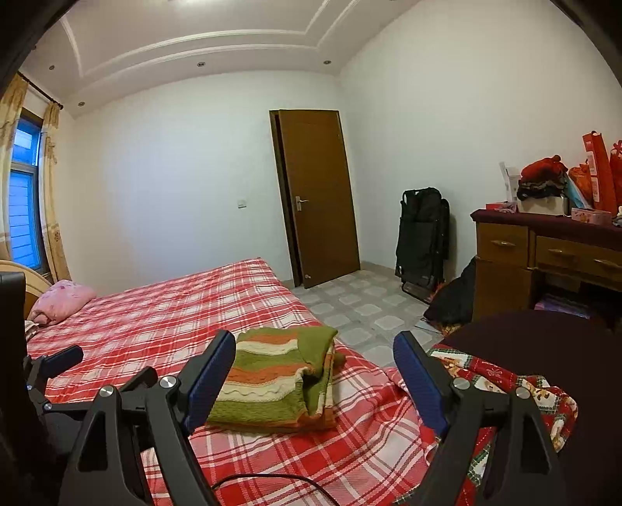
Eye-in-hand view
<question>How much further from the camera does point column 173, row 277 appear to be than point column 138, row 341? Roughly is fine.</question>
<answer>~5 feet</answer>
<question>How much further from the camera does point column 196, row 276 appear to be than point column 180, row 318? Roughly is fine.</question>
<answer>~2 feet</answer>
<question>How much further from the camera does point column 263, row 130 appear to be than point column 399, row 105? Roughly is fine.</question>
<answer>~2 feet</answer>
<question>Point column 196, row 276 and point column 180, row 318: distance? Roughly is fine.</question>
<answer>~2 feet</answer>
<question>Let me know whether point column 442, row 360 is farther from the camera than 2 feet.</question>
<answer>no</answer>
